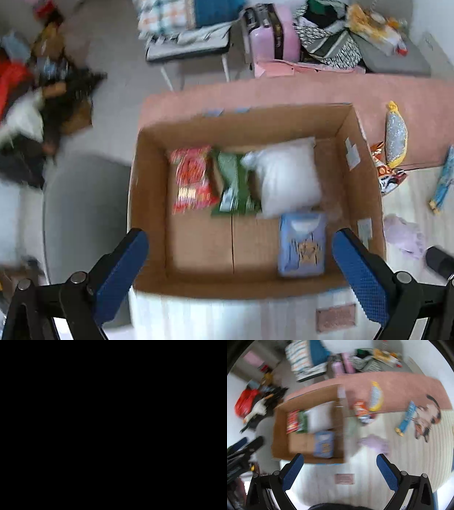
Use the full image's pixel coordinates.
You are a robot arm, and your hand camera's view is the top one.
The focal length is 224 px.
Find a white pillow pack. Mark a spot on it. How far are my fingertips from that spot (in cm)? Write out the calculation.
Where the fingertips would meet: at (239, 221), depth ≈ 13.1 cm
White pillow pack: at (286, 176), depth ≈ 33.3 cm
Forward = object depth - fingertip depth = 33.3 - 13.1 = 20.2 cm
Right of the fingertips ≈ 7.1 cm
Down from the fingertips ≈ -1.4 cm
Total distance = √(forward² + right² + down²) = √(20.2² + 7.1² + (-1.4)²) = 21.5 cm
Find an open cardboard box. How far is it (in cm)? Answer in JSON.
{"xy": [366, 178], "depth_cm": 29.2}
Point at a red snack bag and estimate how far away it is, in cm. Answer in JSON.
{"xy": [189, 179], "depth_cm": 37.3}
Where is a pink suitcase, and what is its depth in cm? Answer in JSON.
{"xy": [275, 32], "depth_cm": 85.3}
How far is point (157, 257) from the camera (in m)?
0.349
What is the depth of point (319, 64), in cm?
93.0
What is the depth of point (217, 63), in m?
1.459
